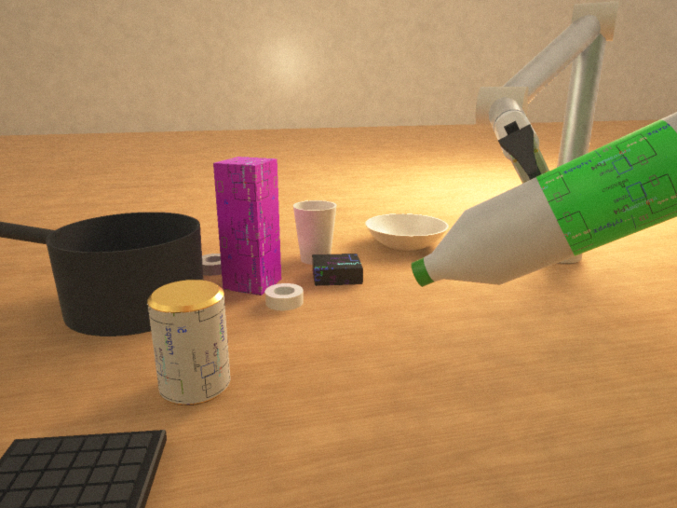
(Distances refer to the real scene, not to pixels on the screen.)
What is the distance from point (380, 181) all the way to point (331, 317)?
101.0 centimetres

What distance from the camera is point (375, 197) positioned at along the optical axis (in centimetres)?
140.5

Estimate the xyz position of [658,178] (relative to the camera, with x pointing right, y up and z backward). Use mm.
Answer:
(275, 65, -427)

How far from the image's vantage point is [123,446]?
0.42 metres

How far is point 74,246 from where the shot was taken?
0.72 m

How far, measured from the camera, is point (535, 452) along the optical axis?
17.33 inches

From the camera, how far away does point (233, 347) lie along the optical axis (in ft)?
2.00

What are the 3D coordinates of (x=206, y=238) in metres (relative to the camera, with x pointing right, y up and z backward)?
(-0.279, 0.034, -1.033)

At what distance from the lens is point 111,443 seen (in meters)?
0.42

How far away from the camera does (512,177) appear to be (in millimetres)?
1694

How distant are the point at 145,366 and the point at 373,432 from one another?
277 mm

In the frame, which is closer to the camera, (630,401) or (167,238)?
(630,401)

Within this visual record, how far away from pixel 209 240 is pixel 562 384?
723 millimetres

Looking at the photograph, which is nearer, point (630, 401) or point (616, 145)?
point (616, 145)

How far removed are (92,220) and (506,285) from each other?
65.3 cm

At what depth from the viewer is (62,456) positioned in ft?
1.34

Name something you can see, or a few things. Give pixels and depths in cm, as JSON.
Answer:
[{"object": "bowl", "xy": [406, 228], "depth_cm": 104.4}, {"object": "cup", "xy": [314, 227], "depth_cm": 85.3}, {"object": "box", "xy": [248, 223], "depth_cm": 72.2}]
